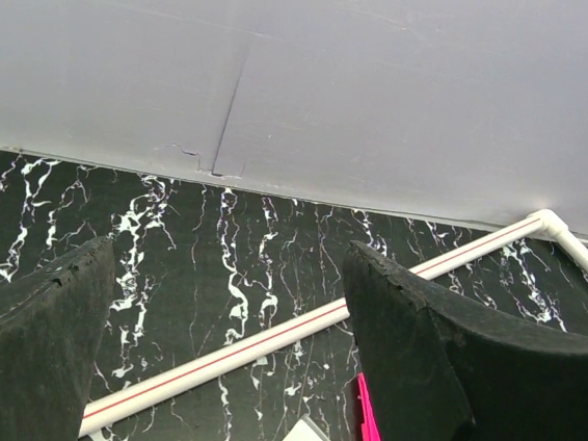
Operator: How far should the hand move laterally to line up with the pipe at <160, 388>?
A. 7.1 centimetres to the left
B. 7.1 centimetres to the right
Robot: A
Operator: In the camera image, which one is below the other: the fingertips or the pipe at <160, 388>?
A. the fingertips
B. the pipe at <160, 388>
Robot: B
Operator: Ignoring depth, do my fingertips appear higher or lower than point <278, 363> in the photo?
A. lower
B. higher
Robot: B
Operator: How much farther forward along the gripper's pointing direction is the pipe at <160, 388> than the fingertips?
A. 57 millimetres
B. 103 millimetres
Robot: A
